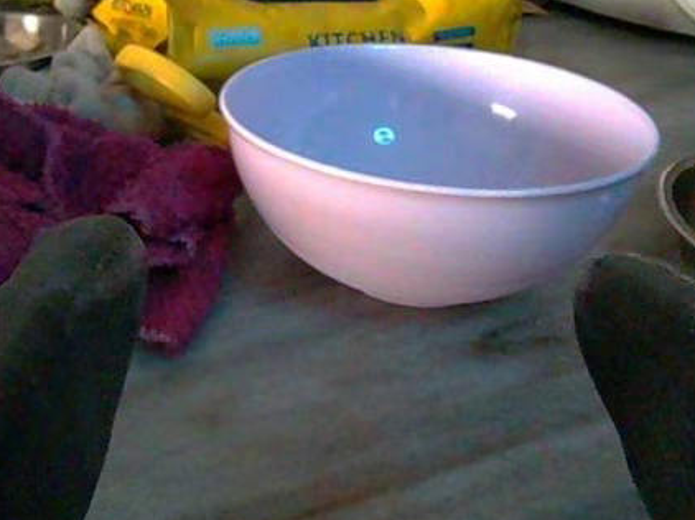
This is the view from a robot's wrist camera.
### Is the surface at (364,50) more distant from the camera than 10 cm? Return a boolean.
True

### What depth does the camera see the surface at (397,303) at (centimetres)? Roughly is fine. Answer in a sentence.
Relative to the camera, the surface at (397,303) sits at a depth of 21 cm.

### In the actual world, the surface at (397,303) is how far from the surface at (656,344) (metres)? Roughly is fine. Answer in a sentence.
The direct distance between the surface at (397,303) and the surface at (656,344) works out to 0.13 m.

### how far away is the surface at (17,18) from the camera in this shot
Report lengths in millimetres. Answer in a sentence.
The surface at (17,18) lies at roughly 437 mm from the camera.

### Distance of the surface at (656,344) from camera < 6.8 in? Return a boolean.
True

